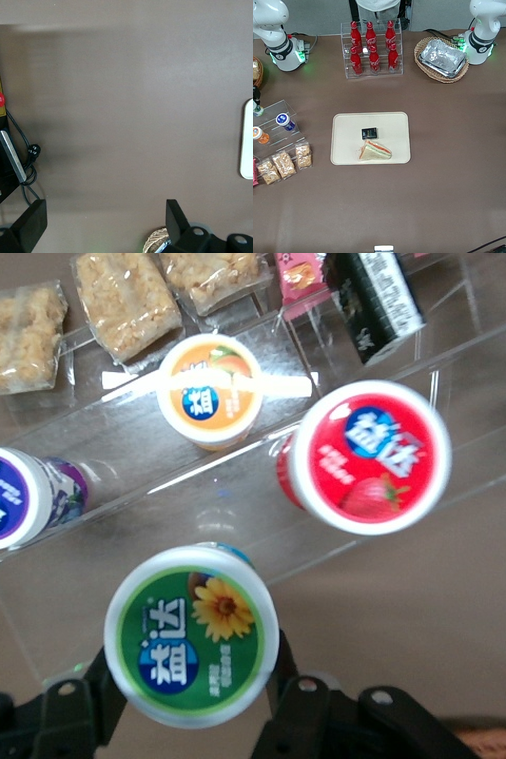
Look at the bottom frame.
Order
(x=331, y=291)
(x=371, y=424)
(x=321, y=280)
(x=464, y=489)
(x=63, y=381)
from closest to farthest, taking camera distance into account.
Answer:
(x=371, y=424) → (x=331, y=291) → (x=321, y=280) → (x=63, y=381) → (x=464, y=489)

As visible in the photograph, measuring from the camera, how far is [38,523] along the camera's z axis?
0.21m

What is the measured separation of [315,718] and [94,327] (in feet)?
1.12

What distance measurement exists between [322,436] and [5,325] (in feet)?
1.04

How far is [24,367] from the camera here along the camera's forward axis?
0.31 meters

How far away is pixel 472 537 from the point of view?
0.39 m

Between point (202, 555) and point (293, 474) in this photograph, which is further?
point (293, 474)

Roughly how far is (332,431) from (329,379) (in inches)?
9.66

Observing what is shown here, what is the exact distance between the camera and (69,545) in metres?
0.29

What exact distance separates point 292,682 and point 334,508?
0.201 ft

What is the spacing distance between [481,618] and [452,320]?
0.902ft

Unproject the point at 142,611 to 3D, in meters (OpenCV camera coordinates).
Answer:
(-0.033, 0.032, 0.120)

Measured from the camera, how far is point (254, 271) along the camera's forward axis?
1.025 ft

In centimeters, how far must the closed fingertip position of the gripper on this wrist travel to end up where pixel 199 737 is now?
28.9

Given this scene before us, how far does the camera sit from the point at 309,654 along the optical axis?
38.6 cm

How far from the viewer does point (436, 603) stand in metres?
0.39

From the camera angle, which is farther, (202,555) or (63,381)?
(63,381)

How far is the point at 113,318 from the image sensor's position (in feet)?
1.07

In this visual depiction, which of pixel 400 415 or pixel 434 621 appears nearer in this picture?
pixel 400 415

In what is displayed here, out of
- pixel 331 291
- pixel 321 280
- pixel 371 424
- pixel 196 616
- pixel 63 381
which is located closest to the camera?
pixel 196 616

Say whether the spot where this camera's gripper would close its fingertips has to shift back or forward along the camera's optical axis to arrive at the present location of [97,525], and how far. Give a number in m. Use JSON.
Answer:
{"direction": "forward", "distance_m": 0.143}

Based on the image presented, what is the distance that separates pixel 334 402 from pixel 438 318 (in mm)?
301

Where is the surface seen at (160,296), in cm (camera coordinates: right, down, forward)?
(-7.2, -16.3, 31.1)

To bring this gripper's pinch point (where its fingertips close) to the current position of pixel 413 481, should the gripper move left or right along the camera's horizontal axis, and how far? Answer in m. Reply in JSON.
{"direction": "right", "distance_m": 0.076}

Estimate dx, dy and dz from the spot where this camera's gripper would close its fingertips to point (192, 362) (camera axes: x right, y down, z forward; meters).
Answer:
(-0.011, -0.125, 0.047)

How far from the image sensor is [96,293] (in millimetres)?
333

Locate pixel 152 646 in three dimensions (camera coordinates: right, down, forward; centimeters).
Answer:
(-3.0, 4.2, 12.0)
